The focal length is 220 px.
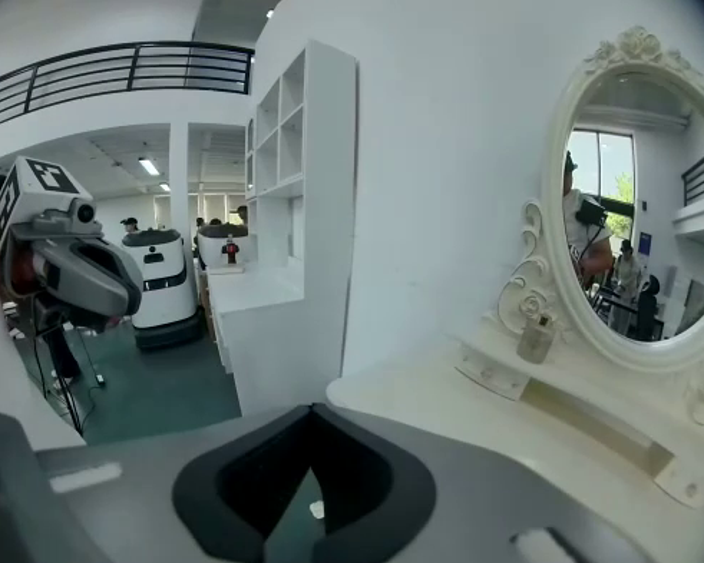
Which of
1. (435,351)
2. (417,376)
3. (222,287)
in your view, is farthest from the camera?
(222,287)

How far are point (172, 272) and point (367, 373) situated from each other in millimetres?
2065

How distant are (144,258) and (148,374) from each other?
3.332 ft

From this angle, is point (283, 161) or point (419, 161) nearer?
point (419, 161)

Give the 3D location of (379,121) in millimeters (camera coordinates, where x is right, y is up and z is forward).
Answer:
(141, 715, 880)

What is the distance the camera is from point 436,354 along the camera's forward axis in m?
0.59

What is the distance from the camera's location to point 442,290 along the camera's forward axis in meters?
0.73

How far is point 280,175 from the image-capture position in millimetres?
1101

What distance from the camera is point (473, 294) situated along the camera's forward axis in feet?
2.10

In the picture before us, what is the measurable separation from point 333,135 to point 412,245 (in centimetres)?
62.5

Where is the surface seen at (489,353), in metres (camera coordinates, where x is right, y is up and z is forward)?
(0.327, -0.158, 0.462)

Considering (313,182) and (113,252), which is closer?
(113,252)

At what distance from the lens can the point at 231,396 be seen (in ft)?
3.96

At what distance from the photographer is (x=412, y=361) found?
1.798 feet

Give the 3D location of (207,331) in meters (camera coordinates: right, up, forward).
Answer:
(-1.551, -0.522, 1.968)

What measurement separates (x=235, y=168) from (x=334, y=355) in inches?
176.40

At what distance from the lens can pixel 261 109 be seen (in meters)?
1.25

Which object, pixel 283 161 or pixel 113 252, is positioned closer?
pixel 113 252

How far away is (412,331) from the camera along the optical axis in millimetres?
839

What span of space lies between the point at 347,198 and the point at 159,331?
2.01 metres

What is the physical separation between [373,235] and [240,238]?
1.37 metres

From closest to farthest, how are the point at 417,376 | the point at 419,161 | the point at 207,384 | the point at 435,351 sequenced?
the point at 417,376, the point at 435,351, the point at 419,161, the point at 207,384

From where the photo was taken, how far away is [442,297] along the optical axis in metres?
0.73
